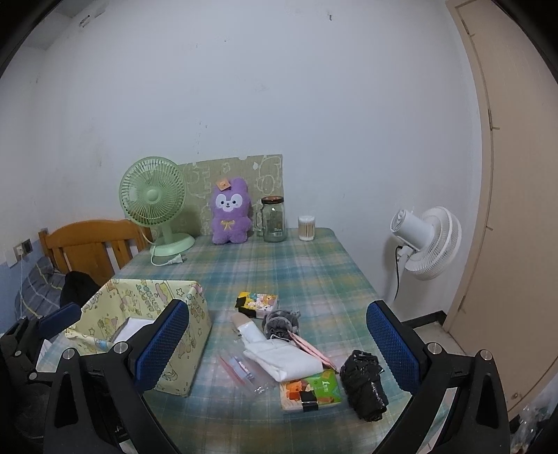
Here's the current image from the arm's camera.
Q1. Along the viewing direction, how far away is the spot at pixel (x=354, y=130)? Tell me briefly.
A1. Looks like 700 mm.

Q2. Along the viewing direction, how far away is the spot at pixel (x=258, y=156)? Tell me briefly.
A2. Looks like 734 mm.

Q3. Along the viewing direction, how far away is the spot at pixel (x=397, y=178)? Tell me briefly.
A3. Looks like 772 mm.

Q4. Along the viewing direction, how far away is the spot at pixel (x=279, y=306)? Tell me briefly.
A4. Looks like 412 mm.

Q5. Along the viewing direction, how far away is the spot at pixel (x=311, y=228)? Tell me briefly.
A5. Looks like 711 mm.

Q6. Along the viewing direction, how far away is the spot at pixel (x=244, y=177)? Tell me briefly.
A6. Looks like 760 mm.

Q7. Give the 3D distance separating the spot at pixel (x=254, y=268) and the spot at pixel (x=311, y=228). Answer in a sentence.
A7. It's about 255 mm.

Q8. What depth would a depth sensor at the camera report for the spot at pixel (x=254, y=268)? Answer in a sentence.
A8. The camera is 564 mm from the spot at pixel (x=254, y=268).

